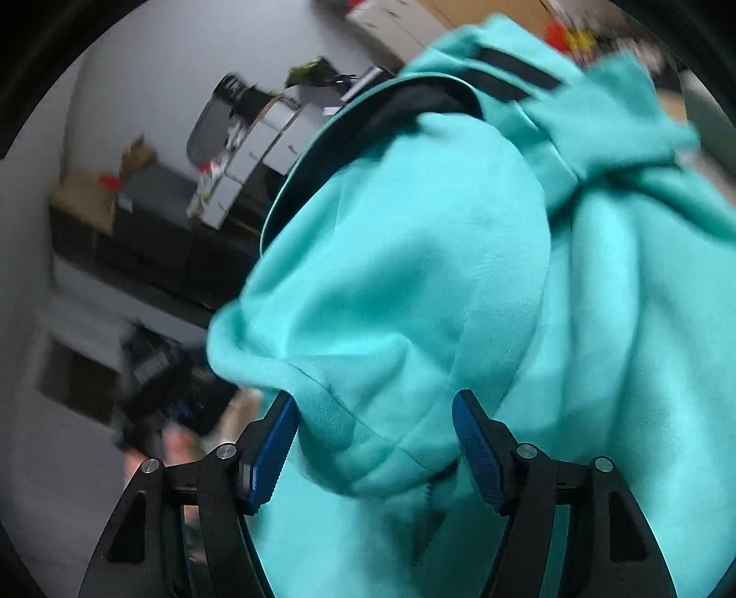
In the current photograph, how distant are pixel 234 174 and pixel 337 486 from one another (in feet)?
5.412

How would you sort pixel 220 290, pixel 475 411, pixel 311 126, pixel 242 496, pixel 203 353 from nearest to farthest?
pixel 242 496 < pixel 475 411 < pixel 203 353 < pixel 311 126 < pixel 220 290

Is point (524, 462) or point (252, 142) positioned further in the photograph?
point (252, 142)

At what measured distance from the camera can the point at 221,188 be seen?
1330mm

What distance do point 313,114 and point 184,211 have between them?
3.532 ft

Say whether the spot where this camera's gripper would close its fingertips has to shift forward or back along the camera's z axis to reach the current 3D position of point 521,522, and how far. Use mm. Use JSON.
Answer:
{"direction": "back", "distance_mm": 83}

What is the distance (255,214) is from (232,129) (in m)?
0.700

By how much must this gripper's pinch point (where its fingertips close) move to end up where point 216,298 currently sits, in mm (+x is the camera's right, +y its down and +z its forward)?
(-1391, -210, 2051)

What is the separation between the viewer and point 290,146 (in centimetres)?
119.6

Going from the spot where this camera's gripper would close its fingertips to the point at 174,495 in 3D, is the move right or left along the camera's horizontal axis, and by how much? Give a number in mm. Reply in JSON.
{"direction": "left", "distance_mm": 63}

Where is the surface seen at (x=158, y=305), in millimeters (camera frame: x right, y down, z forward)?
(-2150, -129, 2179)

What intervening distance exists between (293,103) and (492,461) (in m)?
1.645

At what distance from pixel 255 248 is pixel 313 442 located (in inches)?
77.51

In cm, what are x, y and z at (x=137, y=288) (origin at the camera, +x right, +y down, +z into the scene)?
(-225.3, -28.4, 195.1)

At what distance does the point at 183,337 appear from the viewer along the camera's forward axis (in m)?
2.542

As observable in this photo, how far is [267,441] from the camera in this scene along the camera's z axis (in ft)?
0.263

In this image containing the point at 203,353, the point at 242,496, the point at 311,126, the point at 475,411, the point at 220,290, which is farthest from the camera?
the point at 220,290

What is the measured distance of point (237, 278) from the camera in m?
1.963

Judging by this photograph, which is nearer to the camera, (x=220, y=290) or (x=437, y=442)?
(x=437, y=442)

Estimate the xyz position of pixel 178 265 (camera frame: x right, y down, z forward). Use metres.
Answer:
(-1.526, -0.408, 1.760)

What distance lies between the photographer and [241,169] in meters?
1.268

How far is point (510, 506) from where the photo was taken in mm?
58

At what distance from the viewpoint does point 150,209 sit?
4.254ft

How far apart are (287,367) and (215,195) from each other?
67.84 inches

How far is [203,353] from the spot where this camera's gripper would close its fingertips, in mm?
160

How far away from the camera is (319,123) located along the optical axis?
3.870ft
